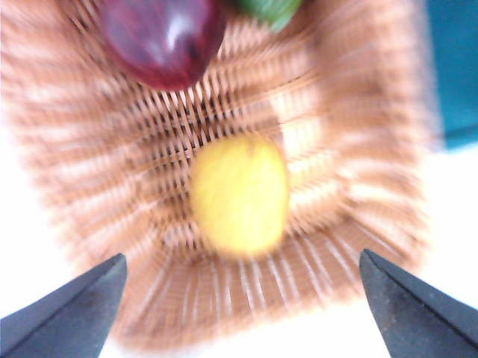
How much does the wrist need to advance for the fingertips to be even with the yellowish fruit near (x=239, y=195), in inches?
2.3 inches

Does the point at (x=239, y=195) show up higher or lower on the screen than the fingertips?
higher

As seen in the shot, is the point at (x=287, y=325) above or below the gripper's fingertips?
below

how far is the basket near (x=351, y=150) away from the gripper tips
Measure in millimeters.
109 millimeters

